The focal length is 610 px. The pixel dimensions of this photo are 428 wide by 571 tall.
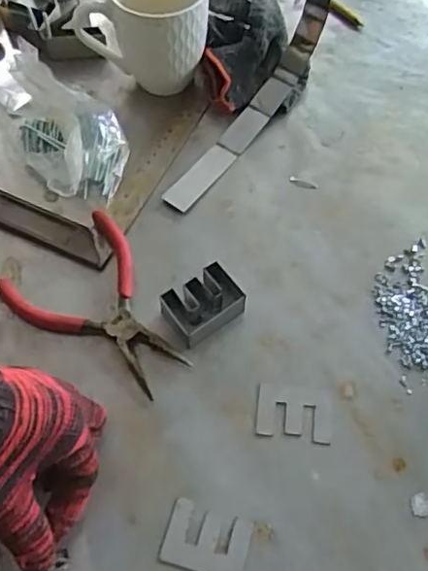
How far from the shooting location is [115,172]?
52.9 cm

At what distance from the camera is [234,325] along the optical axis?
478 mm

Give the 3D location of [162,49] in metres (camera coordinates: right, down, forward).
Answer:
(-0.044, -0.201, 0.509)

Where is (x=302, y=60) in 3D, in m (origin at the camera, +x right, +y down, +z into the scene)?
(0.084, -0.215, 0.566)

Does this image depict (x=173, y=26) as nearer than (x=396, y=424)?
No

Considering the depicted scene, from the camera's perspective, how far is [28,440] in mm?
349

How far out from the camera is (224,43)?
1.840ft

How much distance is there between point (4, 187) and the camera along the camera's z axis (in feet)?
1.739

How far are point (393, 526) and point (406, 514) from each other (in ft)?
0.041

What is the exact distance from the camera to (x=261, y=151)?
0.552m

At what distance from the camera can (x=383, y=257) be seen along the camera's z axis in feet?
1.638

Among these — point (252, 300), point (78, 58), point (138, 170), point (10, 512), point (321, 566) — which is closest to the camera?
point (10, 512)

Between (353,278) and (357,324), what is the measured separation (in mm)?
40

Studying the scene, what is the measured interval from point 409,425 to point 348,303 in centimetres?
10.3

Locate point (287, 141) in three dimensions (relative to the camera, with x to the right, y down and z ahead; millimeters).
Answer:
(69, -134, 557)

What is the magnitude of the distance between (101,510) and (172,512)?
0.046 metres

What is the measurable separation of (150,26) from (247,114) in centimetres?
12.1

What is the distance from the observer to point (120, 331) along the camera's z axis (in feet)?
1.511

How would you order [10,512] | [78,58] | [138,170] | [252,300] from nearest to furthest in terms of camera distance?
[10,512] → [252,300] → [138,170] → [78,58]

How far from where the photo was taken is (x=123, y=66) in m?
0.559

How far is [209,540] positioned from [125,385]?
0.119 meters

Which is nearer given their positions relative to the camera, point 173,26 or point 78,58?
point 173,26

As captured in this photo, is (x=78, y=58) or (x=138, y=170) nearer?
(x=138, y=170)
